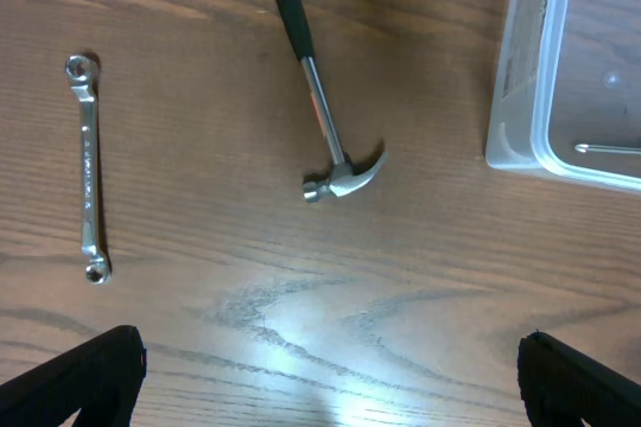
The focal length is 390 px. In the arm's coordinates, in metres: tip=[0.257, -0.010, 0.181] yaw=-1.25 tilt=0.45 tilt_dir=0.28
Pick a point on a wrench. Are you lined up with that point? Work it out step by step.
Wrench: pixel (83, 71)
Spot straight below the gripper: (325, 258)
Gap right in the image: about -0.180 m
Gap up in the image: about 0.136 m
Image right, in the arm's axes = (cos(yaw), sin(yaw)) = (cos(-1.25), sin(-1.25)) = (0.315, -0.949)
Image up, in the arm's axes = (-sin(yaw), cos(yaw)) = (0.949, 0.315)
Move = gap right * image right + gap up * image up = -0.180 * (0.315, -0.949) + 0.136 * (0.949, 0.315) = (0.072, 0.214) m
Goal = tip + move = (0.257, -0.010) + (0.072, 0.214) = (0.329, 0.204) m
Distance to move = sqrt(0.072^2 + 0.214^2) = 0.226 m
Lined up (within 0.02 m)? 0.226 >= 0.02, so no
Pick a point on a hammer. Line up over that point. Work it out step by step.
Hammer: pixel (344, 183)
Spot straight below the gripper: (325, 258)
Gap right in the image: about 0.013 m
Gap up in the image: about 0.055 m
Image right, in the arm's axes = (cos(yaw), sin(yaw)) = (cos(-1.25), sin(-1.25)) = (0.315, -0.949)
Image up, in the arm's axes = (-sin(yaw), cos(yaw)) = (0.949, 0.315)
Move = gap right * image right + gap up * image up = 0.013 * (0.315, -0.949) + 0.055 * (0.949, 0.315) = (0.056, 0.005) m
Goal = tip + move = (0.257, -0.010) + (0.056, 0.005) = (0.313, -0.005) m
Distance to move = sqrt(0.056^2 + 0.005^2) = 0.056 m
Lined up to begin with (within 0.02 m)? 0.056 >= 0.02, so no
